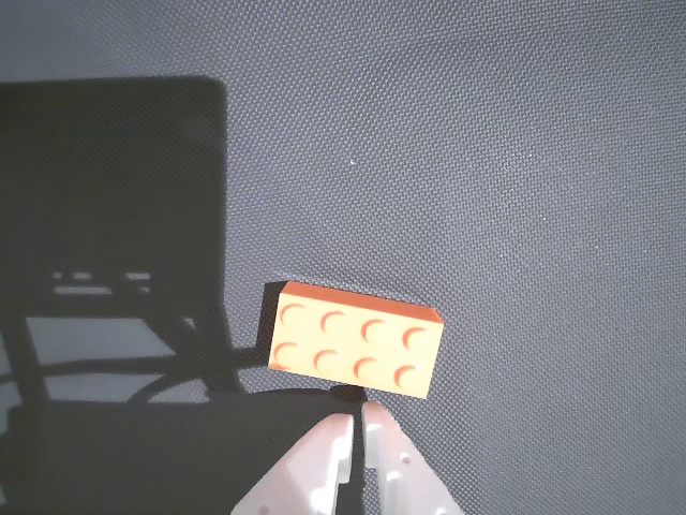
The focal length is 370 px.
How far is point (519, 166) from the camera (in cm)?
8.6
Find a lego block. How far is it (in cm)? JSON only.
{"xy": [344, 337], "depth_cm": 8.2}
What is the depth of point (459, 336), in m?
0.09
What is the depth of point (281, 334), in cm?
8.3
